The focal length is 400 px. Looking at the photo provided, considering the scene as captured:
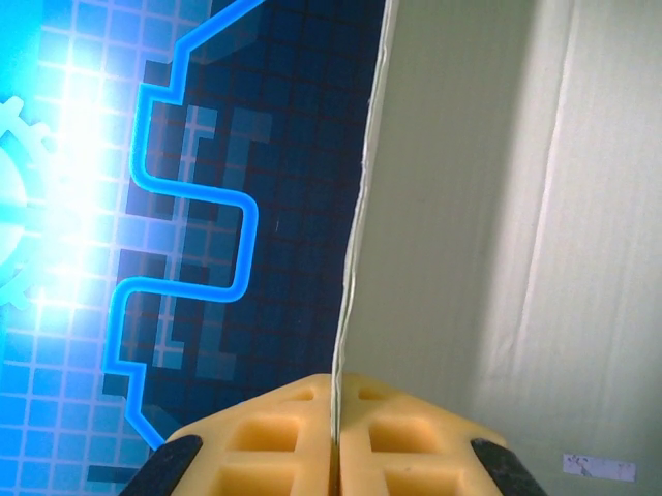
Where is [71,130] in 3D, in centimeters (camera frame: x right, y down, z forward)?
(-29.1, -13.1, 44.7)

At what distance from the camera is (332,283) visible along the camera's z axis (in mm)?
493

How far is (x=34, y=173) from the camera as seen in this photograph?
447 mm

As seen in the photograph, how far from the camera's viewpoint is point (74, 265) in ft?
1.51

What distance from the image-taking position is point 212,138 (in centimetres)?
46.5

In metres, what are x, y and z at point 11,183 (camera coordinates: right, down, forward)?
(-0.356, -0.072, 0.445)

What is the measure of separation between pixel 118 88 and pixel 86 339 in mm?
292

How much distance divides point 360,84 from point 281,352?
337 mm

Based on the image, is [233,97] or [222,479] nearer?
[222,479]

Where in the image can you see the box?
(497, 207)

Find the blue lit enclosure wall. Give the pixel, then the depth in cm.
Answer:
(155, 207), 46.4 cm

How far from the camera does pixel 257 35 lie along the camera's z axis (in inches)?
18.13

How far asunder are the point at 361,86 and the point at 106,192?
0.32 meters

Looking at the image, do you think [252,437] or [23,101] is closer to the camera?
[252,437]

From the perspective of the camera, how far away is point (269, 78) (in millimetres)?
466

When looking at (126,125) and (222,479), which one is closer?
(222,479)

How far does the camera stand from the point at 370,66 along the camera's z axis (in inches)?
18.76

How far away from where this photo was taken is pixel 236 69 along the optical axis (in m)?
0.46

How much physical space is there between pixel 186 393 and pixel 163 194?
23.9 cm
